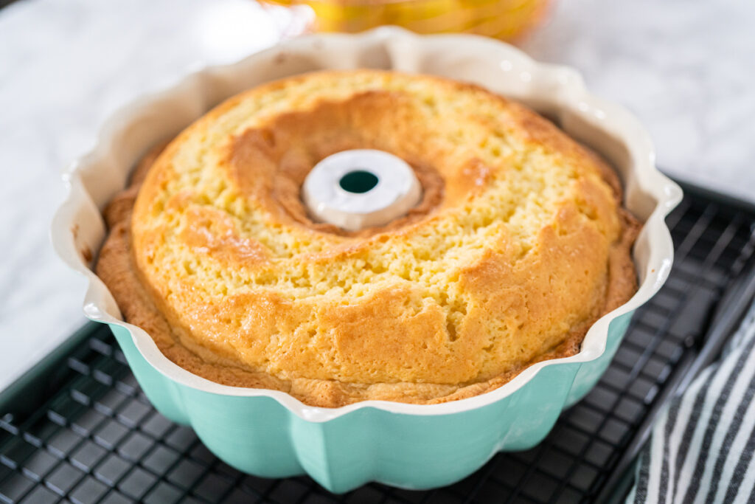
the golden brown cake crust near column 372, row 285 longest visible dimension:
22.6 cm.
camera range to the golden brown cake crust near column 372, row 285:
45.3 cm.
